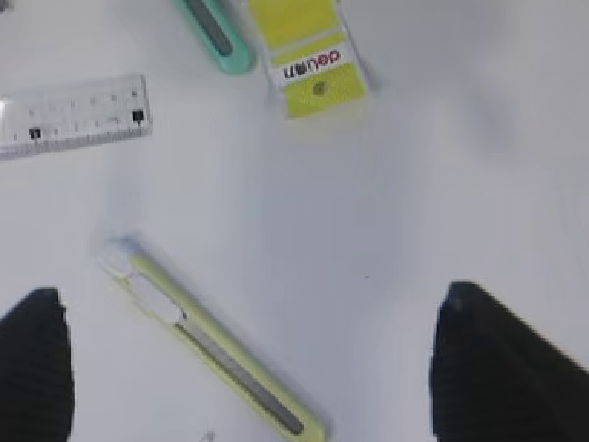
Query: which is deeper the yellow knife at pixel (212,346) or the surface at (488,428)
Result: the yellow knife at pixel (212,346)
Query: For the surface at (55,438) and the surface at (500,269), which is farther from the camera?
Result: the surface at (500,269)
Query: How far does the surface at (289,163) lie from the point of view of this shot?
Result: 13.2 inches
